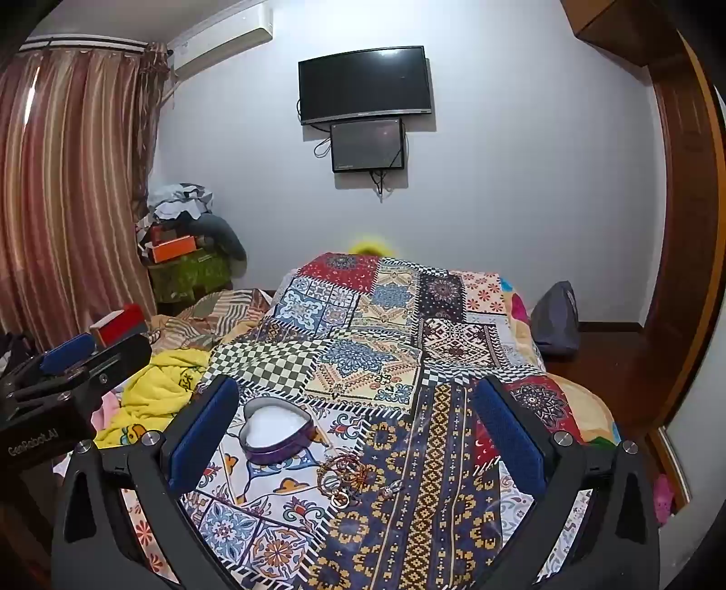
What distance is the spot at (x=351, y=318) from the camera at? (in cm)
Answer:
Approx. 76.0cm
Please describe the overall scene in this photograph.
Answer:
The photograph shows a room containing a surface covered with a colorful patchwork-patterned cloth, on which a few small items rest in front of a gripper. Striped curtains and a pile of belongings are on the left, while a wooden door frame is on the right. Two dark screens and an air conditioner are mounted on the pale walls.
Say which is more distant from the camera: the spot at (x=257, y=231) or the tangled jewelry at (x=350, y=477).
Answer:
The spot at (x=257, y=231)
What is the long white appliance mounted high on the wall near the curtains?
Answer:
An air conditioner.
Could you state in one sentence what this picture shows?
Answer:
The picture shows a gripper with blue pads positioned over a patterned cloth in a cluttered room, with a heart-shaped container and tangled jewelry lying between its jaws.
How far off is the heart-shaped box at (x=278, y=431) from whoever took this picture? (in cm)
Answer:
Approx. 32.5cm
